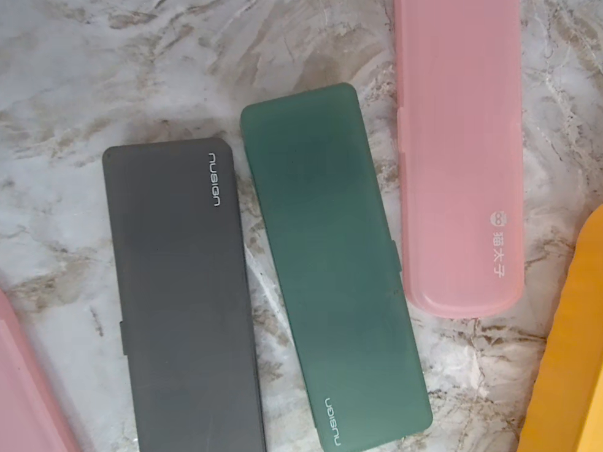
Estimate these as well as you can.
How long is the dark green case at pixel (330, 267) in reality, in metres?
I'd say 0.195 metres.
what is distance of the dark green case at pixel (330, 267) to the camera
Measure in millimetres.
Around 237 millimetres.
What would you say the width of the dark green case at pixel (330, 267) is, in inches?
2.8 inches wide.
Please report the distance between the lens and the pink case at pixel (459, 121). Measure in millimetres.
About 251 millimetres from the camera.
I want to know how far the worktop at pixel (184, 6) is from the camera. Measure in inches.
That's 9.7 inches.
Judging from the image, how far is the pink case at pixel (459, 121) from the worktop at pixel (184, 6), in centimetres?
17.7 centimetres
